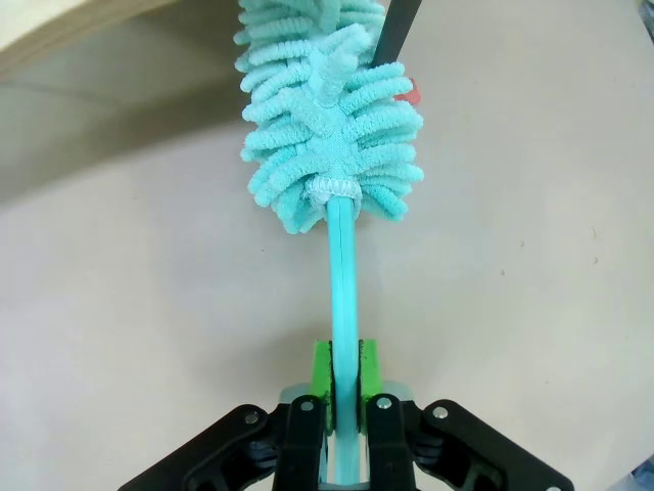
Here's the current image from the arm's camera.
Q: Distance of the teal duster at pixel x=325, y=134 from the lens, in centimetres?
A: 13.0 cm
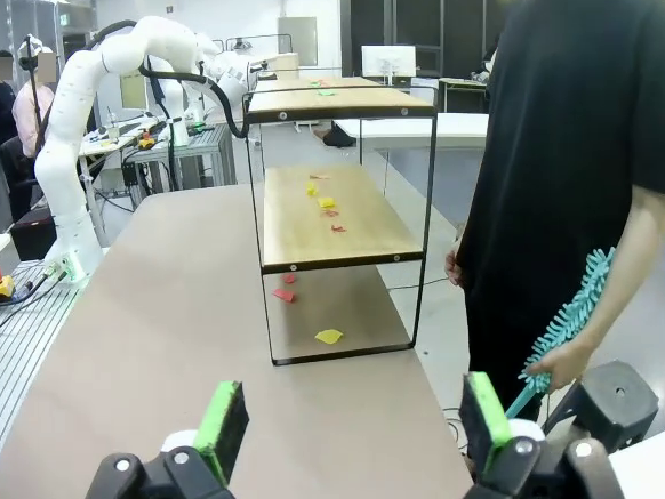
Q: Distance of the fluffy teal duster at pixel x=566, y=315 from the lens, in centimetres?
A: 57.7 cm
